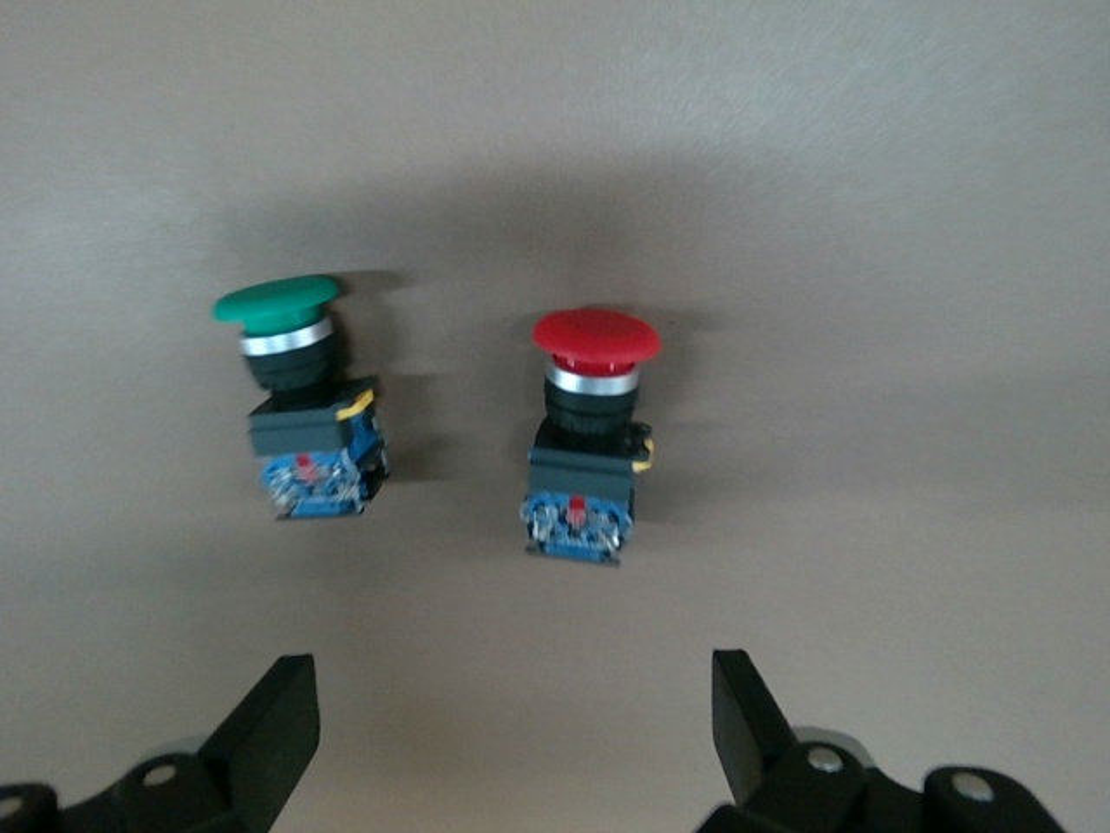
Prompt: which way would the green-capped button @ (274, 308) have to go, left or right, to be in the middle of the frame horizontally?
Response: Right

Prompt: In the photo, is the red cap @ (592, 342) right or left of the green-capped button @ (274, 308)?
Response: Right

